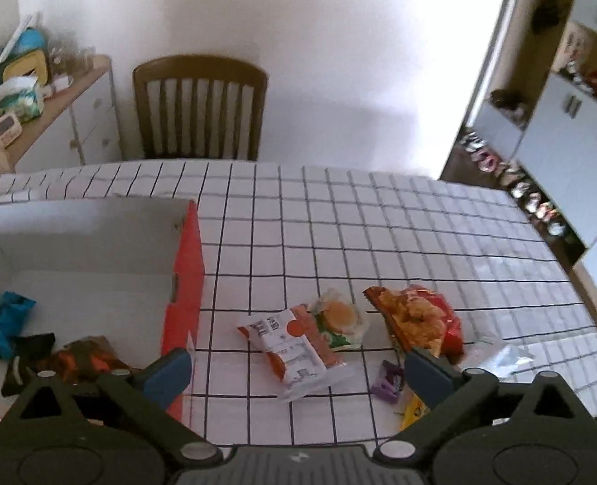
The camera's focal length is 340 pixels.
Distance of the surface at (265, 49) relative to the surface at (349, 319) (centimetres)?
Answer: About 91.0 centimetres apart.
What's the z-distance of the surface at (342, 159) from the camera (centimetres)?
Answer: Roughly 122.8 centimetres from the viewpoint.
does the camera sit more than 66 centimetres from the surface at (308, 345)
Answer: No.
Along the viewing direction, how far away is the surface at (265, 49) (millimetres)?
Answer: It's 912 millimetres away.
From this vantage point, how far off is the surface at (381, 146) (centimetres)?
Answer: 120.6 centimetres, roughly.
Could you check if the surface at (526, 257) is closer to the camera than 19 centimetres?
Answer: No.
